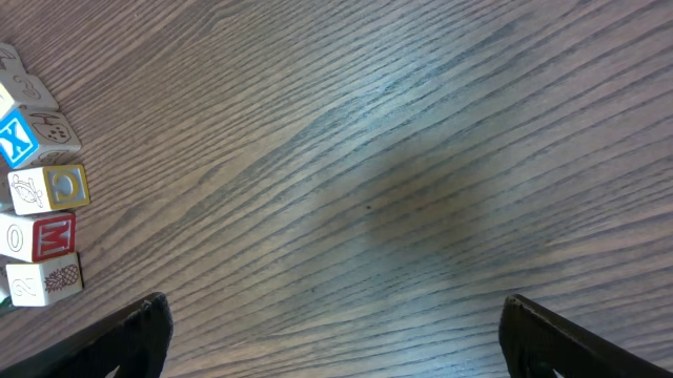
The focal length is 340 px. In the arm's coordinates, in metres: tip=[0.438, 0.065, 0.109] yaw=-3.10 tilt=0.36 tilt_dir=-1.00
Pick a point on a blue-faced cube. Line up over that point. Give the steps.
Blue-faced cube: at (38, 138)
Spot straight below the gripper: (370, 223)
Offset right in the image ≈ -0.215 m
Offset up in the image ≈ 0.051 m
Image right, in the arm's axes = (cos(yaw), sin(yaw)) = (cos(-3.10), sin(-3.10)) = (-0.999, -0.042)
Image up, in the arm's axes = (-sin(yaw), cos(yaw)) = (0.042, -0.999)
Move = offset right × image right + offset up × image up = -0.215 × (-0.999, -0.042) + 0.051 × (0.042, -0.999) = (0.217, -0.042) m
Target = tip + move = (0.438, 0.065) + (0.217, -0.042) = (0.655, 0.023) m
Length of the move = √(0.217² + (-0.042)²) = 0.221 m
Lined up before the move (within 0.02 m)? 0.221 ≥ 0.02, so no
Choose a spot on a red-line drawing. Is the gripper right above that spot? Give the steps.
Red-line drawing: at (64, 276)
Spot straight below the gripper: (370, 223)
Offset right in the image ≈ -0.222 m
Offset up in the image ≈ -0.049 m
Image right, in the arm's axes = (cos(yaw), sin(yaw)) = (cos(-3.10), sin(-3.10)) = (-0.999, -0.042)
Image up, in the arm's axes = (-sin(yaw), cos(yaw)) = (0.042, -0.999)
Move = offset right × image right + offset up × image up = -0.222 × (-0.999, -0.042) + (-0.049) × (0.042, -0.999) = (0.220, 0.058) m
Target = tip + move = (0.438, 0.065) + (0.220, 0.058) = (0.658, 0.123) m
Length of the move = √(0.220² + 0.058²) = 0.228 m
Lined up (within 0.02 m)? 0.228 ≥ 0.02, so no
